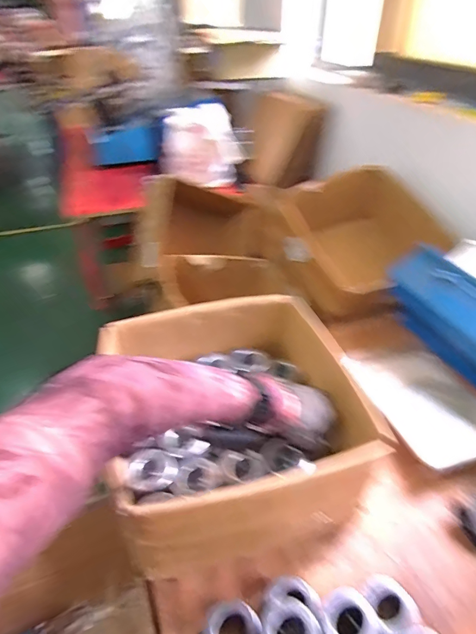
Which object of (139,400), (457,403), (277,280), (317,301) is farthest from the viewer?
(277,280)

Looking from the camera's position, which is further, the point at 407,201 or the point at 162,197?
the point at 162,197

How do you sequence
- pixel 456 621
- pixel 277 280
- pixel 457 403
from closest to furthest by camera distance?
1. pixel 456 621
2. pixel 457 403
3. pixel 277 280

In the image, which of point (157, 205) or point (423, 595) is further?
point (157, 205)

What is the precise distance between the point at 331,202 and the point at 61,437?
97.4cm

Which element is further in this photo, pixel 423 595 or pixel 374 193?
pixel 374 193

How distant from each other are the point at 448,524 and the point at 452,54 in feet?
4.49

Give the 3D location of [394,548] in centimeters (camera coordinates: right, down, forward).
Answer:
(21.1, 31.2, 55.5)

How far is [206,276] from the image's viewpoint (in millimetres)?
1184

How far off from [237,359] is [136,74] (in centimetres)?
136.4

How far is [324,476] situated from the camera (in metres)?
0.45

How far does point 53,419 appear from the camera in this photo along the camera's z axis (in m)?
0.29

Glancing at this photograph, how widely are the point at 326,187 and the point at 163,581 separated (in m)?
0.93

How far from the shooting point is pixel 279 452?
59.4 cm

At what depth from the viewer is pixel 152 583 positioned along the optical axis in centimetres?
51.4

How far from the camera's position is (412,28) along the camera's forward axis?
124.3cm

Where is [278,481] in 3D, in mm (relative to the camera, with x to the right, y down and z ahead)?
(43, 176, 441)

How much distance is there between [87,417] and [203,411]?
0.13 metres

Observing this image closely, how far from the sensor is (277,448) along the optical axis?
0.59 meters

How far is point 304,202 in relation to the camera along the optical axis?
108.1 centimetres

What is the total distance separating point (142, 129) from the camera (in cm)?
153.0

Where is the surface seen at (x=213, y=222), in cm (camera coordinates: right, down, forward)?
(-7.9, -30.1, 130.9)

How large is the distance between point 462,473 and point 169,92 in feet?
5.72
